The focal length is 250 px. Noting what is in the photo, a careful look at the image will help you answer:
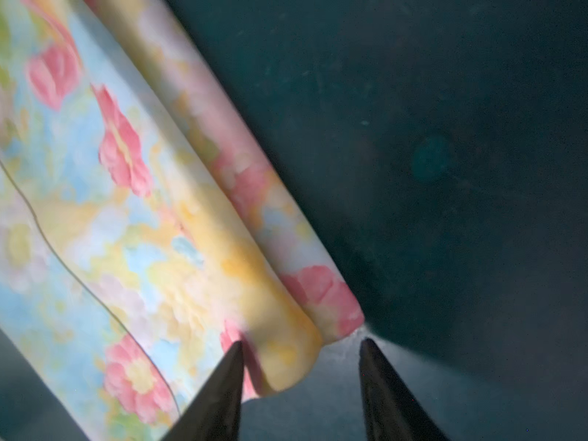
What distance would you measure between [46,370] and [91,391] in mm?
41

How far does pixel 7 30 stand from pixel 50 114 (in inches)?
1.57

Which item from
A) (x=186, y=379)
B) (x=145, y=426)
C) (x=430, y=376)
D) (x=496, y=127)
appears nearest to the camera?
(x=496, y=127)

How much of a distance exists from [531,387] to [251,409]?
0.13m

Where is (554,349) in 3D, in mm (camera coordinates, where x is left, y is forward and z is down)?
(-89, 85, 41)

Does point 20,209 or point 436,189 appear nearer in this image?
point 436,189

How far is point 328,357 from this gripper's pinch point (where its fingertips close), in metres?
0.03

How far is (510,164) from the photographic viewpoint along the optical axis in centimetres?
8.0

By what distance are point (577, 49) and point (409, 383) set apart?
0.12 m

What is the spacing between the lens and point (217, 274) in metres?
0.09

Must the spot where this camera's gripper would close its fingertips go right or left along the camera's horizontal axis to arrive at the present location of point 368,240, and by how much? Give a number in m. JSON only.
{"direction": "right", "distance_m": 0.030}

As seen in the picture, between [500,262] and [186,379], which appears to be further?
[186,379]

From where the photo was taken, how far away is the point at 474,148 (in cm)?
8.2

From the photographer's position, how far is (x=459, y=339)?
0.312 ft

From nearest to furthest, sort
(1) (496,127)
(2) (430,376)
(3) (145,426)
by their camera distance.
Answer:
(1) (496,127) → (2) (430,376) → (3) (145,426)

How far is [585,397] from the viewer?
8.5cm

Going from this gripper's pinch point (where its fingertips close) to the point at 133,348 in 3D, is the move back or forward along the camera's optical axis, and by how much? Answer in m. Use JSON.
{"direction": "forward", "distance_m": 0.040}

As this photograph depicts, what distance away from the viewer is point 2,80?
0.12 meters

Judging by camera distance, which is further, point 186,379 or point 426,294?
point 186,379

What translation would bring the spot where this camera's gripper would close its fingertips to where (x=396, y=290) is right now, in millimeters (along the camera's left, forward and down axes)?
(-41, 4, -24)

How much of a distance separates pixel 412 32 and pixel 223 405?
0.12 metres

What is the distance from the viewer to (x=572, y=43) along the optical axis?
70 millimetres

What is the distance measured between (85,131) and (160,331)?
0.10 metres

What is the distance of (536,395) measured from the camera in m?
0.09

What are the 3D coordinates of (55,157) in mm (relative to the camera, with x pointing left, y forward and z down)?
(121, 124, -30)

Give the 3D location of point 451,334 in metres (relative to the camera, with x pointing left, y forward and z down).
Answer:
(-0.061, 0.096, 0.041)

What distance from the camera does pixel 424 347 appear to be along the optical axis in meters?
0.10
